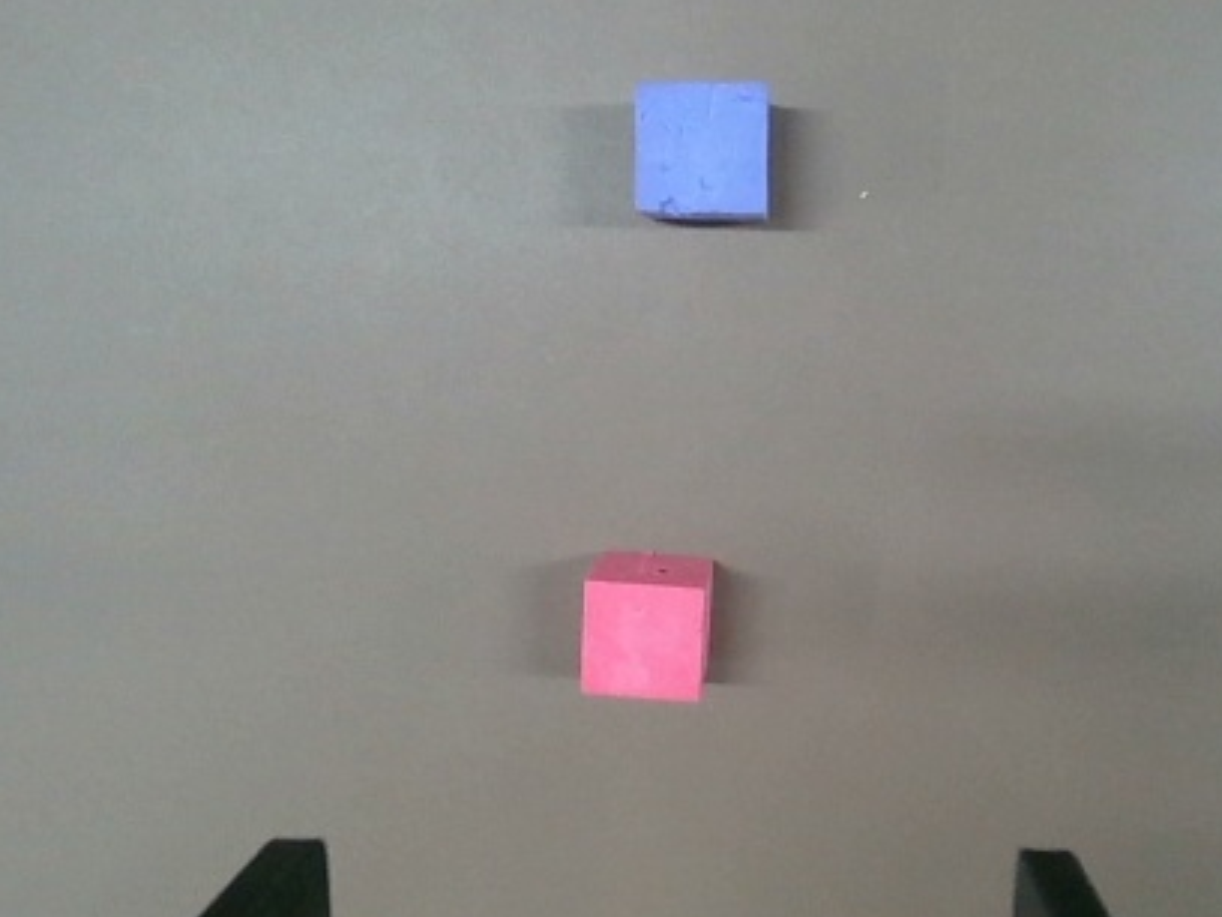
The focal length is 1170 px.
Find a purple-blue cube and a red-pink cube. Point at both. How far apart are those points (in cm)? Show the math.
Purple-blue cube: pixel (699, 127), depth: about 53.6 cm
Red-pink cube: pixel (648, 600), depth: about 57.2 cm
Offset in the image plane: about 22.4 cm
Depth offset = 57.2 - 53.6 = 3.6 cm
Straight-line distance = sqrt(offset in the image plane^2 + depth offset^2) = sqrt(22.4^2 + 3.6^2) = 22.7 cm
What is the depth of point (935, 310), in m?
0.602
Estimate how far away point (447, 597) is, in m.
0.634
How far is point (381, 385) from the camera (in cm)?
61.7
